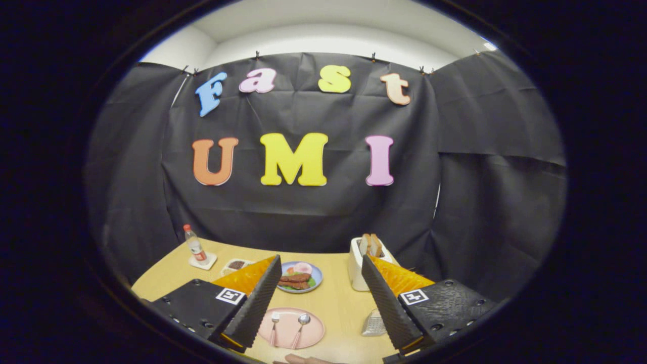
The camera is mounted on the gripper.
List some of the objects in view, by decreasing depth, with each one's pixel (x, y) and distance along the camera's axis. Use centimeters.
colorful foam letter: [379, 175], 84.6 cm
colorful foam letter: [308, 155], 79.3 cm
colorful foam letter: [394, 84], 76.1 cm
colorful foam letter: [334, 79], 73.2 cm
colorful foam letter: [201, 147], 70.6 cm
colorful foam letter: [261, 80], 68.2 cm
blue plate: [316, 275], 56.8 cm
bread slice: [365, 242], 56.1 cm
bread slice: [376, 250], 52.6 cm
white toaster: [355, 263], 52.1 cm
brown meat: [298, 277], 51.3 cm

